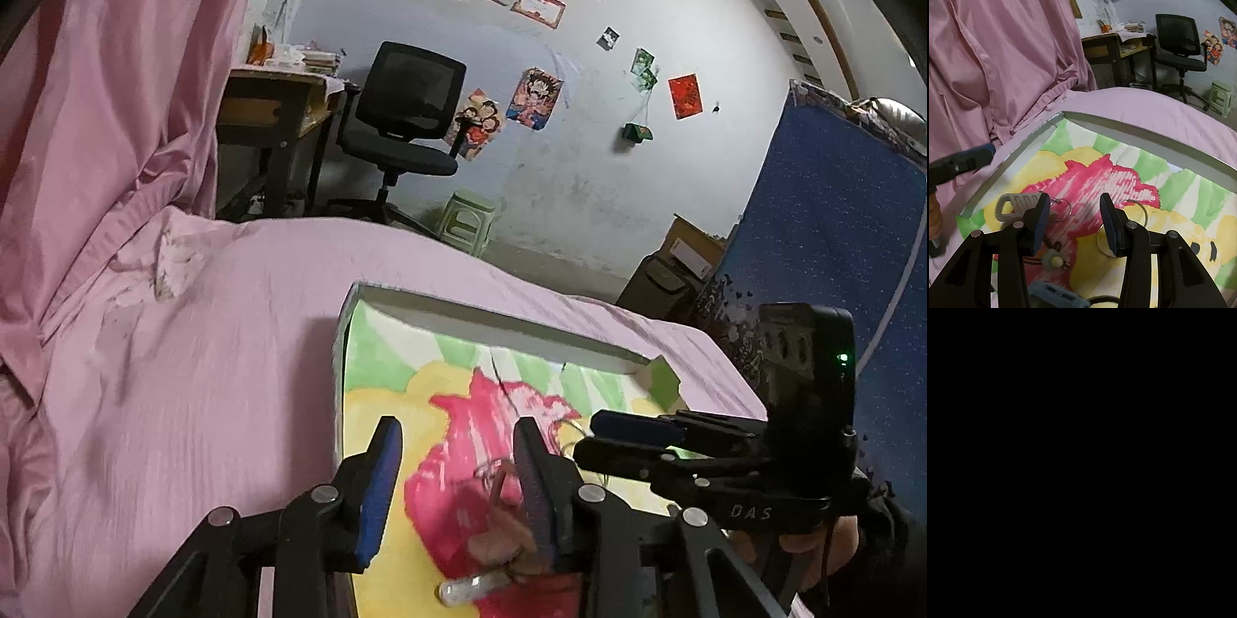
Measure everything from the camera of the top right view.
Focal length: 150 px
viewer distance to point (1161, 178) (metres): 0.16
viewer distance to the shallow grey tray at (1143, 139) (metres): 0.19
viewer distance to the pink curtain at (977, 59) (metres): 0.30
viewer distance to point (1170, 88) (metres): 1.27
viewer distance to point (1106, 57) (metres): 0.69
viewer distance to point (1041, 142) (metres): 0.24
